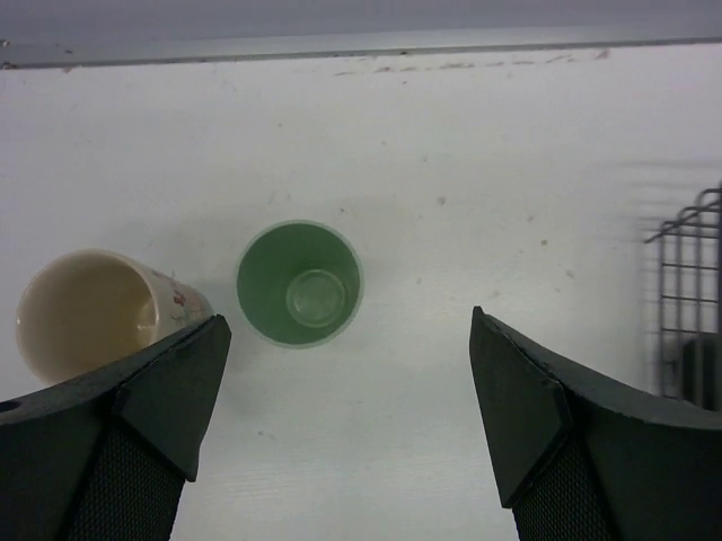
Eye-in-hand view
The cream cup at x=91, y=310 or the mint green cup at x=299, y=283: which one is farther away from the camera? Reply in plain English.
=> Of the two, the cream cup at x=91, y=310 and the mint green cup at x=299, y=283, the farther is the mint green cup.
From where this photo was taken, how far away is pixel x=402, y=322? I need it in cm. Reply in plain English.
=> From where the picture was taken, pixel x=402, y=322 is about 41.5 centimeters away.
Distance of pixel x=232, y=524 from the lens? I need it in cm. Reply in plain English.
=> In camera coordinates, pixel x=232, y=524 has a depth of 38.9 centimeters.
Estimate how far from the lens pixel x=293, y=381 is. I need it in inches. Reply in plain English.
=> Seen from the camera, pixel x=293, y=381 lies at a depth of 16.0 inches.
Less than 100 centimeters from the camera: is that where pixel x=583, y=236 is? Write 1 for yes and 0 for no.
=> 1
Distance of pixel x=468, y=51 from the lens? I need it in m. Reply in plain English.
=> The range from the camera to pixel x=468, y=51 is 0.454 meters.
